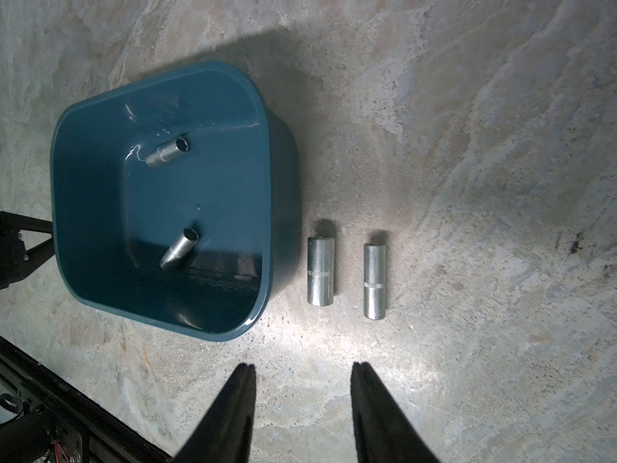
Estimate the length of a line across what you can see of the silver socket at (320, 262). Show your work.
True span ≈ 4.6 cm
Endpoints: (320, 306), (321, 237)
Span in the image = √((321 - 320)² + (306 - 237)²) = 69 px
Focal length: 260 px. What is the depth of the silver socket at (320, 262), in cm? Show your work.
Distance from the camera = focal length · true span / span in the image = 260 · 4.6 / 69 = 17.3 cm
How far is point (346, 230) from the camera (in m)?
0.189
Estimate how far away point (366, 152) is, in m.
0.179
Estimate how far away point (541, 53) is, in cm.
13.7
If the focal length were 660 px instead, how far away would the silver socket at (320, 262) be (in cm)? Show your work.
Distance from the camera = focal length · true span / span in the image = 660 · 4.6 / 69 = 44.0 cm
